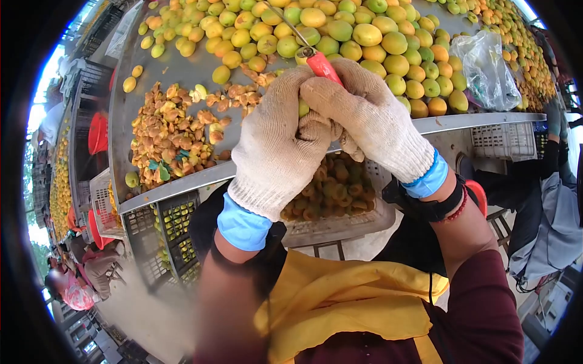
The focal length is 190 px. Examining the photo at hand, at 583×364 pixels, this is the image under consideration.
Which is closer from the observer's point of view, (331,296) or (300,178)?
(300,178)

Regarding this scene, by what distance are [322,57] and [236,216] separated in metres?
0.169

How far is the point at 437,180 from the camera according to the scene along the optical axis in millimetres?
155

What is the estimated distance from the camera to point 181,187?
0.286m

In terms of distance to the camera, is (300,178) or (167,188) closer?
(300,178)

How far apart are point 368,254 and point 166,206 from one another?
34.18 inches

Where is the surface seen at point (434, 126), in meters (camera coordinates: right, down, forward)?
(0.212, -0.100, 0.250)

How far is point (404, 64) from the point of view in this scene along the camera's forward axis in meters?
0.257

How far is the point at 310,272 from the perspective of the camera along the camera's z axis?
0.358 m

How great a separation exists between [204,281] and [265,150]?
206 millimetres

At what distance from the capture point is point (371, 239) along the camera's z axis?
2.463 ft

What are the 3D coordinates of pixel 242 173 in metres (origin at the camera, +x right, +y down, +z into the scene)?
(-0.060, -0.011, 0.164)

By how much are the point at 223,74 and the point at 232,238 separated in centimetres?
30.4

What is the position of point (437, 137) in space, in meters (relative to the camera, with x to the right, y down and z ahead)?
(0.608, -0.228, 0.705)

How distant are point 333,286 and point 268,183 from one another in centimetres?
25.0

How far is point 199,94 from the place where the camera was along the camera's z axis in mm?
316

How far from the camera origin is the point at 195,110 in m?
0.328

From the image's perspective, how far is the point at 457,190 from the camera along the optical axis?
16.3 cm

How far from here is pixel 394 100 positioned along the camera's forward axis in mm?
140

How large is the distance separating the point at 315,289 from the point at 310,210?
32.0 centimetres
